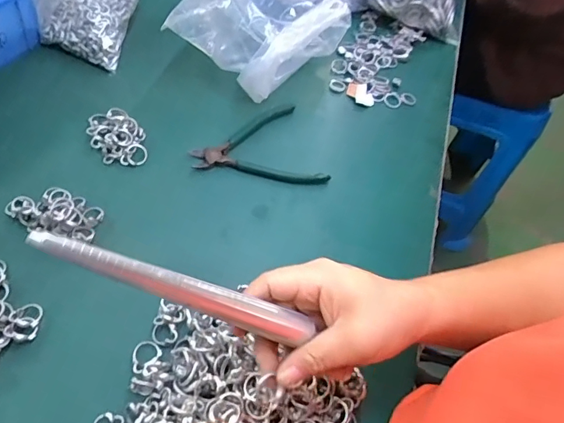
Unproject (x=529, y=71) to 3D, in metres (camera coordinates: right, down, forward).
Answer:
(0.449, -0.259, 0.854)

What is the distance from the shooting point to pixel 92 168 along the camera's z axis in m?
0.46

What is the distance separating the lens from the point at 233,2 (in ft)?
1.61

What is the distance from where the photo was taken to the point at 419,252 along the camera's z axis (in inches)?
18.23

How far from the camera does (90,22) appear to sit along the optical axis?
0.51 m

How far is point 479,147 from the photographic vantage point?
142.0cm

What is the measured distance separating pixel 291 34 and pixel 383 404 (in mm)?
372

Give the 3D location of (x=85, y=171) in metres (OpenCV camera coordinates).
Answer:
(-0.213, -0.044, 0.455)

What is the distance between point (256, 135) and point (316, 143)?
7.2 cm

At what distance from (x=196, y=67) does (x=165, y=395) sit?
410mm

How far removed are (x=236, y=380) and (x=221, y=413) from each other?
0.085 ft

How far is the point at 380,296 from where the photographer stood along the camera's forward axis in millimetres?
296

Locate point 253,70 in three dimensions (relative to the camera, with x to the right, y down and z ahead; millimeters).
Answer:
(-35, -161, 497)

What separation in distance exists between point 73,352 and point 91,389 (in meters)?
0.03

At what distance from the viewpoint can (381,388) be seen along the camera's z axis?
14.89 inches

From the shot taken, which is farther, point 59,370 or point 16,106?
point 16,106

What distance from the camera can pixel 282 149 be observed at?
0.50 meters

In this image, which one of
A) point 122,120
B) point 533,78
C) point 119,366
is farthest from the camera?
point 533,78

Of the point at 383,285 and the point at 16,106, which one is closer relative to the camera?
the point at 383,285

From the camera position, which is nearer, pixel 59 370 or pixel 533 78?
pixel 59 370

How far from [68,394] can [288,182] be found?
11.22 inches

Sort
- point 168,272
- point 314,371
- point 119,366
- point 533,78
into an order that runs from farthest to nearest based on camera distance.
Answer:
point 533,78 → point 119,366 → point 314,371 → point 168,272

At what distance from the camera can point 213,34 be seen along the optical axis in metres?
0.50
